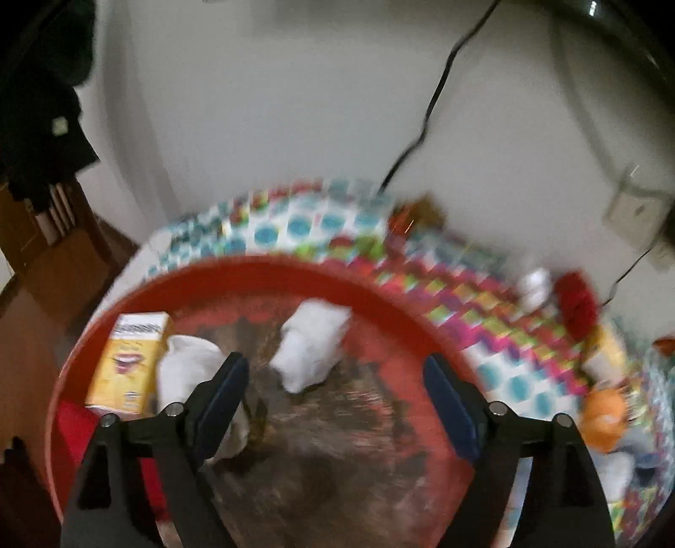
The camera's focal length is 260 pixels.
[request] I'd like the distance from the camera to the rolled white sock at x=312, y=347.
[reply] 5.9 in or so.
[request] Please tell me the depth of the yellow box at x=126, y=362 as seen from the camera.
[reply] Looks like 5.4 in.
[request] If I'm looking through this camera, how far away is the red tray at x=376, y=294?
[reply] Its depth is about 7.5 in.
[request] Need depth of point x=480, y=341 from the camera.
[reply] 8.0 in or so.
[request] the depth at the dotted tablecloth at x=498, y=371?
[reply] Somewhere near 7.2 in.
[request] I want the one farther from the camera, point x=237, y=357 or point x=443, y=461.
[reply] I think point x=443, y=461.
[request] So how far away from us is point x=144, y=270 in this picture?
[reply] Depth: 17.3 in.
